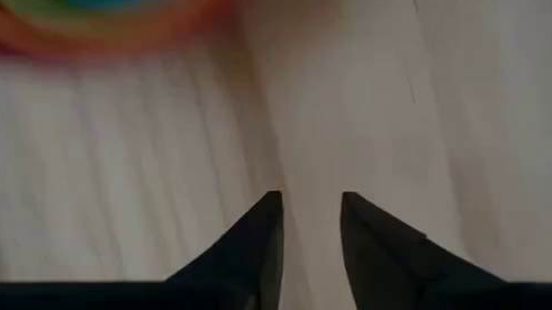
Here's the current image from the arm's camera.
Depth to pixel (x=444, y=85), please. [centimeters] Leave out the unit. 22.8
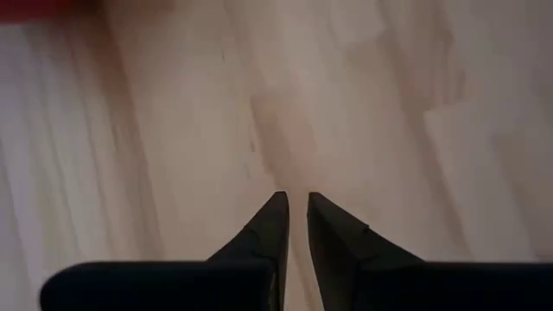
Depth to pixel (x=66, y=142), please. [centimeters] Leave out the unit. 26.9
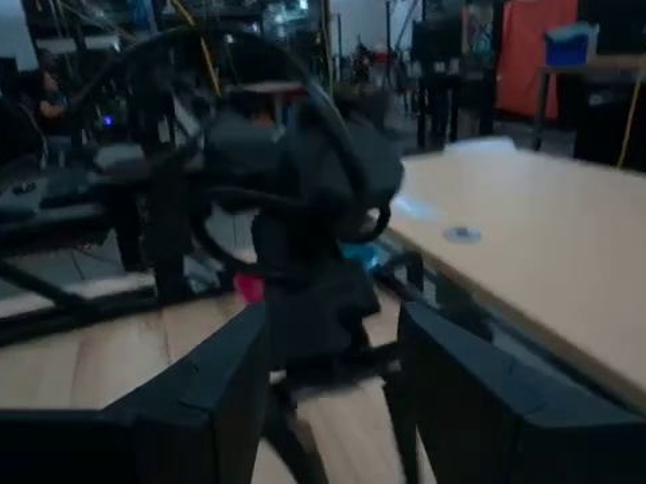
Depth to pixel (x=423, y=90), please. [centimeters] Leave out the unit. 464.7
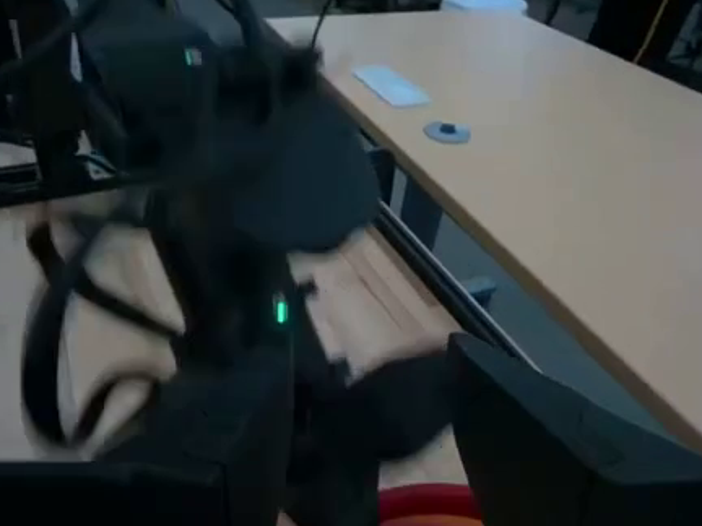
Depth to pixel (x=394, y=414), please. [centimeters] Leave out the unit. 17.7
